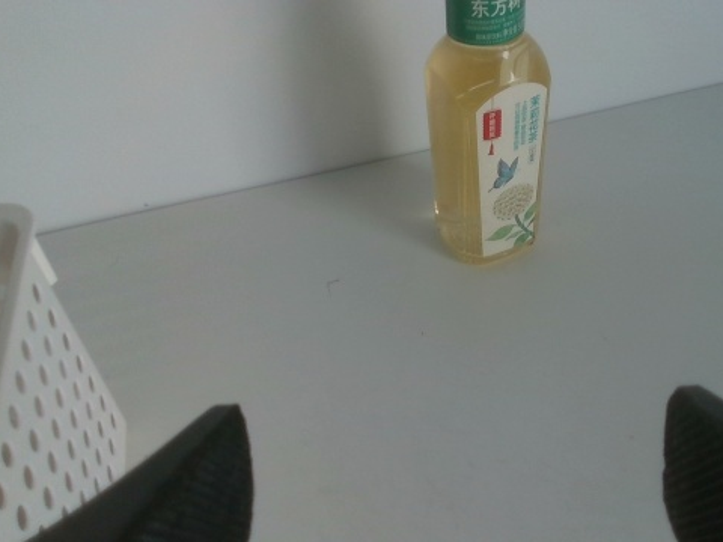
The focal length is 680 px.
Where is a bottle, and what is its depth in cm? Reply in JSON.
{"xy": [487, 70], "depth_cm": 34.6}
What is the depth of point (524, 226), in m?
0.433
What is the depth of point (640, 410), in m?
0.361
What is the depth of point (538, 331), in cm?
40.2
